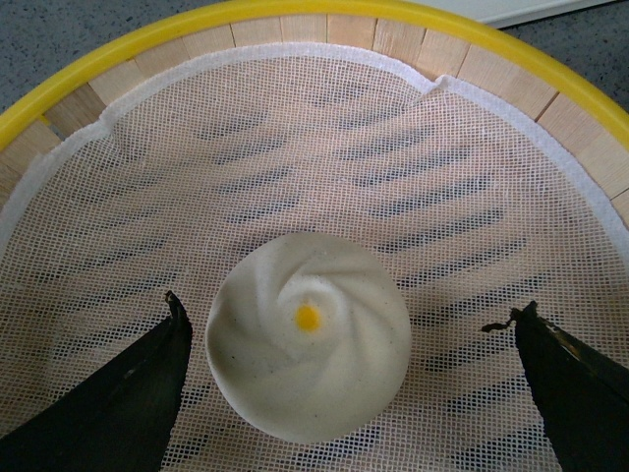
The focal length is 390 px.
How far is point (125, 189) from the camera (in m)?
0.14
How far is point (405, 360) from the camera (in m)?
0.10
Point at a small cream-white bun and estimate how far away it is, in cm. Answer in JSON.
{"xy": [309, 329], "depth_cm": 8.8}
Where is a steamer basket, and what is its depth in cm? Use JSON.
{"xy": [439, 43], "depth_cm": 13.1}
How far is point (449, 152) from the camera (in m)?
0.14
